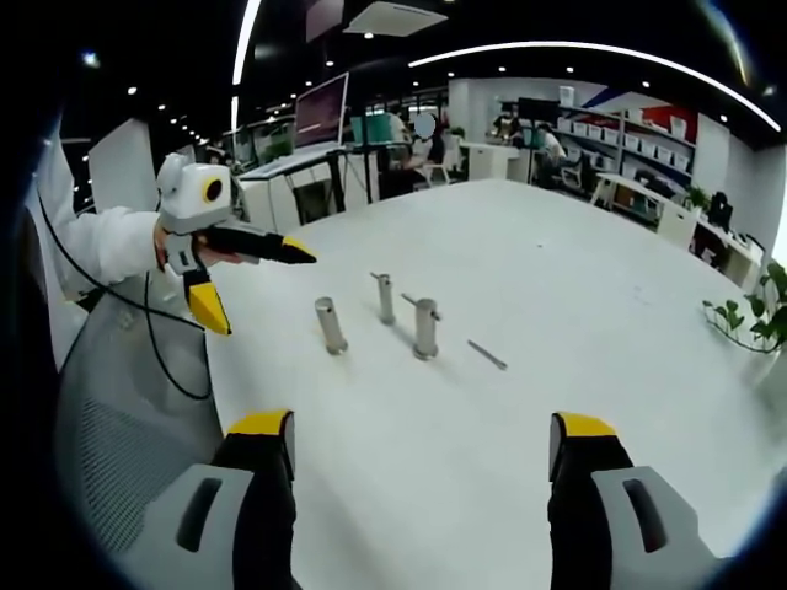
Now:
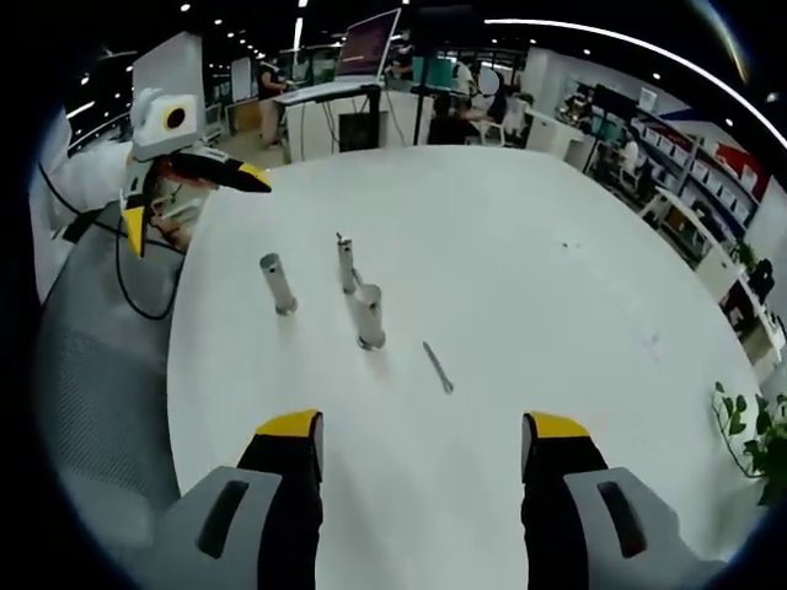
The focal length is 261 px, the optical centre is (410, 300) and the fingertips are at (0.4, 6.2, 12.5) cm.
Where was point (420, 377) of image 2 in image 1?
[476, 367]
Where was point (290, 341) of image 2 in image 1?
[351, 373]
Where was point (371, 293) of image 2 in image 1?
[428, 304]
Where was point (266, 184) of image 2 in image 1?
[309, 254]
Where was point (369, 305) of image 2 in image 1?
[429, 313]
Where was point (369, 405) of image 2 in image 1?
[446, 399]
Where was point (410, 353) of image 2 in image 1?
[461, 352]
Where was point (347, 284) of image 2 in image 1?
[387, 316]
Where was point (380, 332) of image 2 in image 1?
[434, 343]
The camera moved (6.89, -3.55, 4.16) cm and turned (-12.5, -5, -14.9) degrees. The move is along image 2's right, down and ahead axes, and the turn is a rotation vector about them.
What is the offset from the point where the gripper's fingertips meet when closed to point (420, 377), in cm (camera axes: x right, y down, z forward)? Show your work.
Same point in image 1: (476, 367)
Lens distortion: small
Without the rotation = (476, 367) rotated by (12.5, 5, 14.9) degrees = (486, 327)
Disparity in x = 486 - 420 = 66 px
Pixels from centre = 486 - 410 = 76 px
Depth = (focal length × move right - pixels from centre × move ahead) / disparity = (261 × 6.89 - 76 × 4.16) / 66 = (1798.29 - 316.16) / 66 = 1482.13 / 66 = 22.5 cm
Right of the camera ≈ 0.9 cm
Down from the camera ≈ 6.9 cm
Offset = (right, down, depth) - fingertips = (0.9, 6.9, 22.5) - (0.4, 6.2, 12.5) = (0.5, 0.7, 10.0) cm
Between the fingers? no
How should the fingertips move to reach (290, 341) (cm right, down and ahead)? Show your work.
Same point in image 1: (351, 373)
Lens distortion: too large to triangulate
Estimated depth ≈ 22.9 cm
Right of the camera ≈ -11.4 cm
Down from the camera ≈ 3.9 cm
Offset = (right, down, depth) - fingertips = (-11.4, 3.9, 22.9) - (0.4, 6.2, 12.5) = (-11.8, -2.3, 10.4) cm
Between the fingers? no
